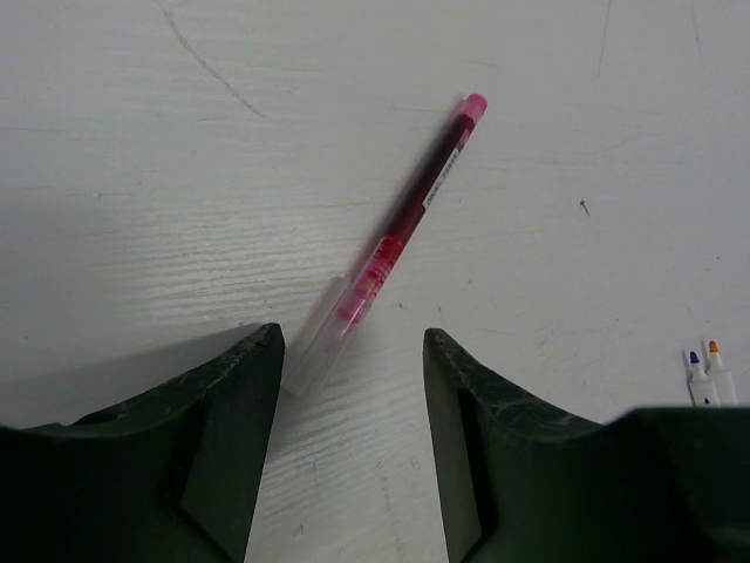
* **the slim purple pen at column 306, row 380 camera depth:** 15.9 cm
* **the slim purple pen left/right from fingers:** 1.5 cm left
